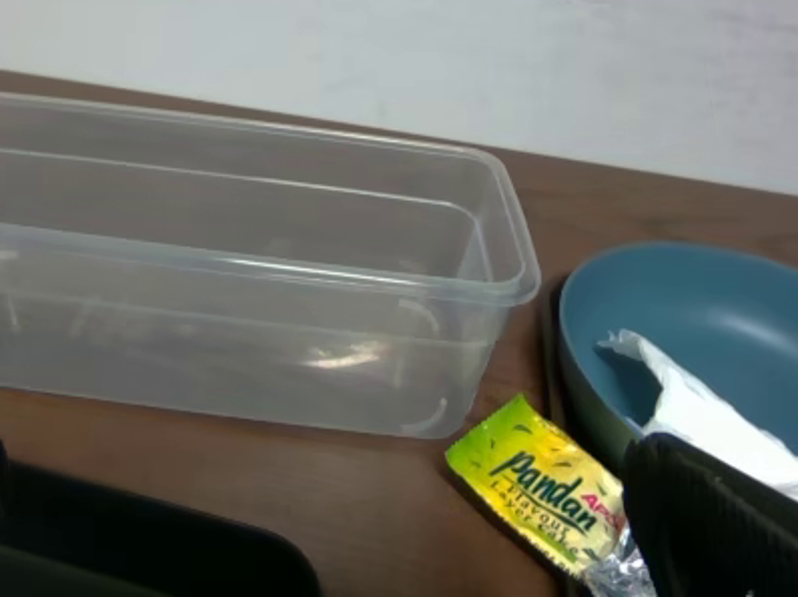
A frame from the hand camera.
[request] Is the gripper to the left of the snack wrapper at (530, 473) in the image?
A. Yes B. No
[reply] A. Yes
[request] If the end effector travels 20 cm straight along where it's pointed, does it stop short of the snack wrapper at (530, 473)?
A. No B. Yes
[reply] A. No
